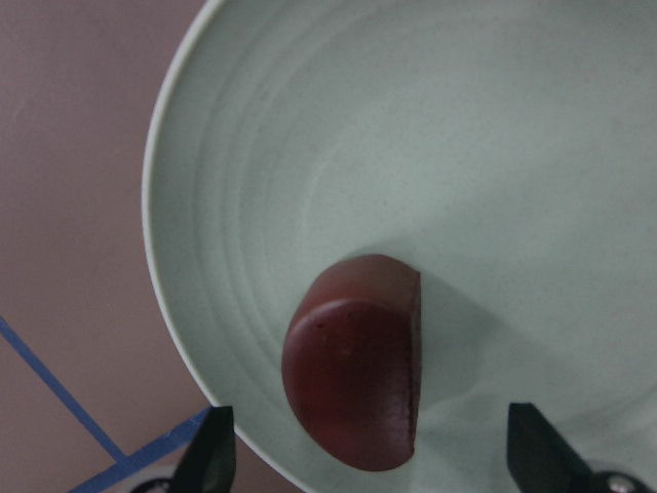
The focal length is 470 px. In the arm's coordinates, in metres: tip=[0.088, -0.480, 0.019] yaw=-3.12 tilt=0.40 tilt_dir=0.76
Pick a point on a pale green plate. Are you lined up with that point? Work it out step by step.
Pale green plate: pixel (462, 155)
Where the gripper would land: (368, 418)
Error right in the picture ≈ 0.023 m
Error up in the picture ≈ 0.087 m
Picture right, in the arm's axes = (cos(yaw), sin(yaw)) = (cos(-3.12), sin(-3.12)) = (-1.000, -0.022)
Picture up, in the arm's axes = (-sin(yaw), cos(yaw)) = (0.022, -1.000)
Move = error right · picture right + error up · picture up = 0.023 · (-1.000, -0.022) + 0.087 · (0.022, -1.000) = (-0.021, -0.088) m
New position = tip + move = (0.088, -0.480) + (-0.021, -0.088) = (0.067, -0.568) m
Distance to move = √((-0.021)² + (-0.088)²) = 0.090 m
Lined up (within 0.02 m)? 0.090 ≥ 0.02, so no
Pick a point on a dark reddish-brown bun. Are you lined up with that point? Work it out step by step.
Dark reddish-brown bun: pixel (360, 361)
Where the gripper would land: (368, 418)
Error right in the picture ≈ 0.002 m
Error up in the picture ≈ 0.036 m
Picture right, in the arm's axes = (cos(yaw), sin(yaw)) = (cos(-3.12), sin(-3.12)) = (-1.000, -0.022)
Picture up, in the arm's axes = (-sin(yaw), cos(yaw)) = (0.022, -1.000)
Move = error right · picture right + error up · picture up = 0.002 · (-1.000, -0.022) + 0.036 · (0.022, -1.000) = (-0.001, -0.036) m
New position = tip + move = (0.088, -0.480) + (-0.001, -0.036) = (0.087, -0.516) m
Distance to move = √((-0.001)² + (-0.036)²) = 0.036 m
Lined up (within 0.02 m)? 0.036 ≥ 0.02, so no
